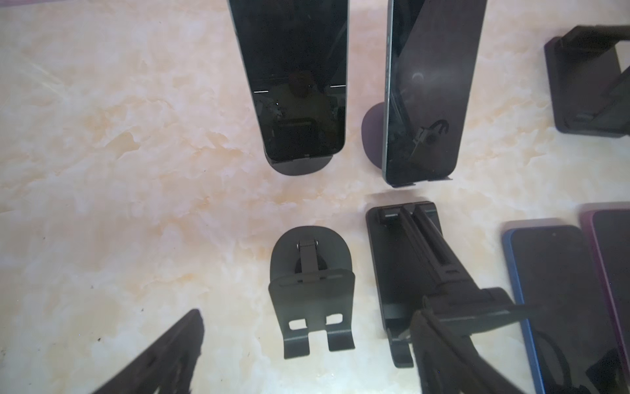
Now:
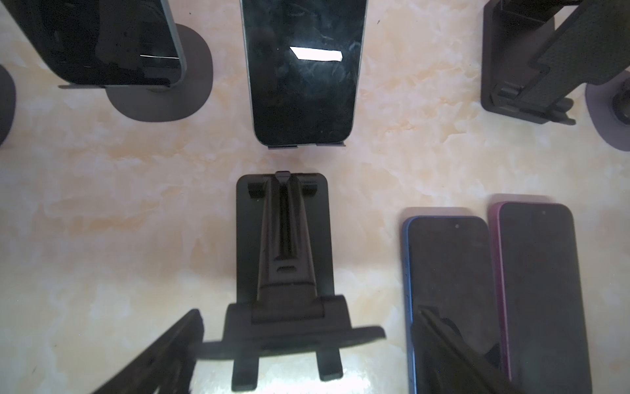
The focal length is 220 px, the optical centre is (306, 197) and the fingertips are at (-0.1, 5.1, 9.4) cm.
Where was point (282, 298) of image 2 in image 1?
[459, 290]
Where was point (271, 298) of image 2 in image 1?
[451, 290]
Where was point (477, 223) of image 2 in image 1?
[572, 230]
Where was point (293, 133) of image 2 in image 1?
[412, 174]
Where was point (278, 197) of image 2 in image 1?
[413, 222]
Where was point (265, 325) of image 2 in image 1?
[458, 306]
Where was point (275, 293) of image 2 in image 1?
[452, 287]
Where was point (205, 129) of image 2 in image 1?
[336, 176]
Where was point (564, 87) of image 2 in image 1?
out of view
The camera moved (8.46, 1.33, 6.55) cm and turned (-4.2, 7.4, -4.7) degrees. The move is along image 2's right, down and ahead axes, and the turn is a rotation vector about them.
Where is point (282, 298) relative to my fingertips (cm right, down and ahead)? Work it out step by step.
Same point in image 1: (459, 290)
Lens distortion: small
With the camera's turn undone = (459, 290) rotated by (4.2, -7.4, 4.7) degrees = (410, 275)
Parallax in x = 410 − 282 = 128 px
Pixels from centre = 410 − 306 = 104 px
Depth = (focal length × move right − pixels from centre × move ahead) ÷ parallax = (220 × 8.46 − 104 × 6.55) ÷ 128 = (1861.2 − 681.2) ÷ 128 = 1180 ÷ 128 = 9.2 cm
Right of the camera ≈ -1.0 cm
Down from the camera ≈ 4.0 cm
From the fingertips = (right, down, depth) − fingertips = (-1.0, 4.0, 9.2) − (-0.1, 5.1, 9.4) = (-0.9, -1.1, -0.2) cm
Between the fingers? maybe
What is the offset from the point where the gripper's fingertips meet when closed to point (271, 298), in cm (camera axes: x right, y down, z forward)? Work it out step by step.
Same point in image 1: (451, 290)
Lens distortion: small
With the camera's turn undone = (451, 290) rotated by (4.2, -7.4, 4.7) degrees = (403, 275)
Parallax in x = 403 − 271 = 132 px
Pixels from centre = 403 − 306 = 97 px
Depth = (focal length × move right − pixels from centre × move ahead) ÷ parallax = (220 × 8.46 − 97 × 6.55) ÷ 132 = (1861.2 − 635.35) ÷ 132 = 1225.85 ÷ 132 = 9.3 cm
Right of the camera ≈ -1.5 cm
Down from the camera ≈ 4.0 cm
From the fingertips = (right, down, depth) − fingertips = (-1.5, 4.0, 9.3) − (-0.1, 5.1, 9.4) = (-1.4, -1.1, -0.1) cm
Between the fingers? maybe
